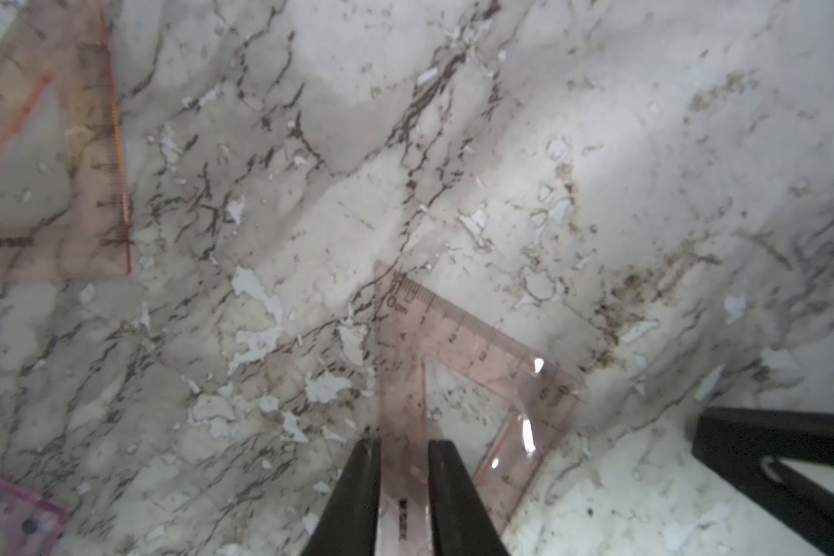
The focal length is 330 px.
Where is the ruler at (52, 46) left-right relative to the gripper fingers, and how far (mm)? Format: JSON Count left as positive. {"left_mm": 95}
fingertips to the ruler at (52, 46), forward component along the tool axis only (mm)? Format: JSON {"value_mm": 43}
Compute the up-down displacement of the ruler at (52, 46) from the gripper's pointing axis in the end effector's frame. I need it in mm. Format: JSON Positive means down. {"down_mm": -99}
